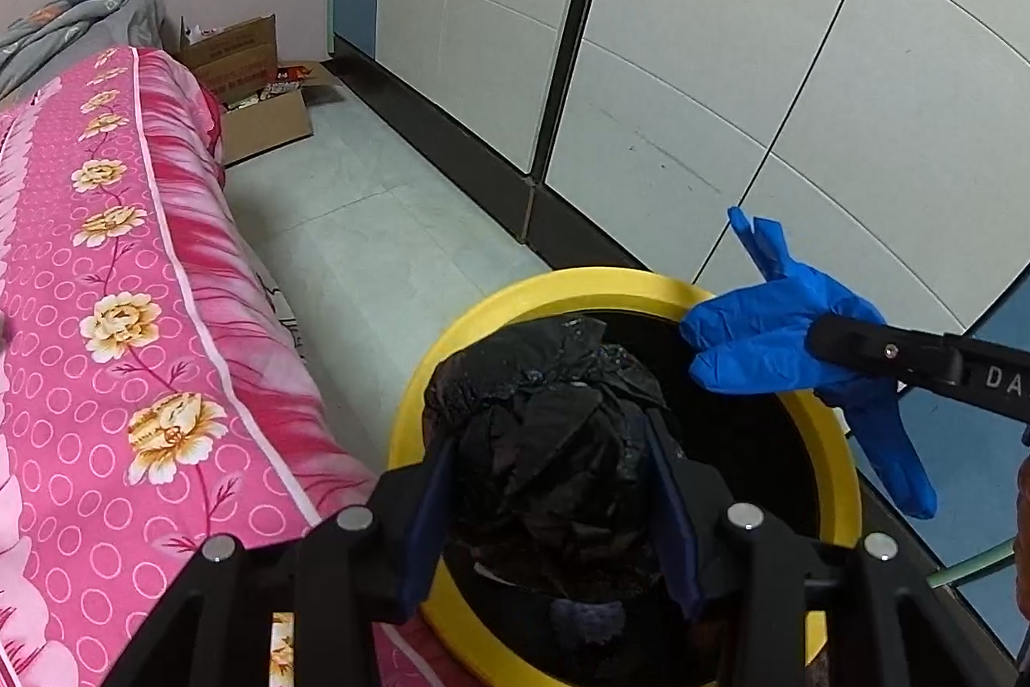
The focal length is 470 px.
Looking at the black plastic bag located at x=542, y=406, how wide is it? 44 millimetres
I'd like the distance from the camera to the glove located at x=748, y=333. 190 millimetres
